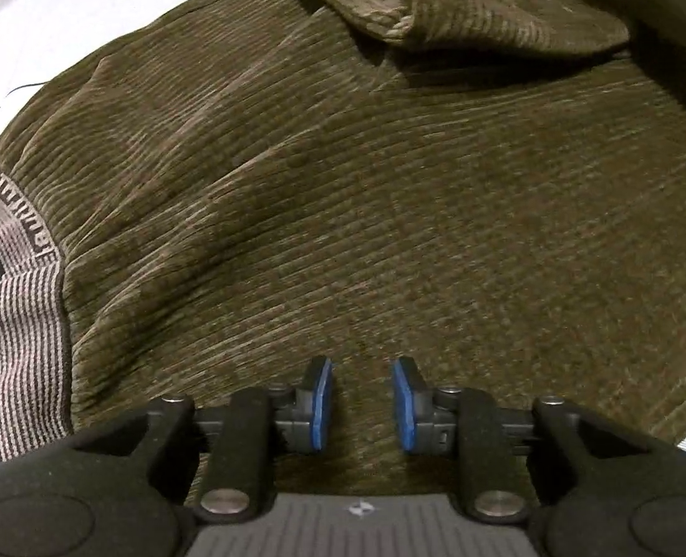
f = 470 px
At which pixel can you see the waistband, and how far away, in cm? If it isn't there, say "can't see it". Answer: column 25, row 311, 18.4 centimetres
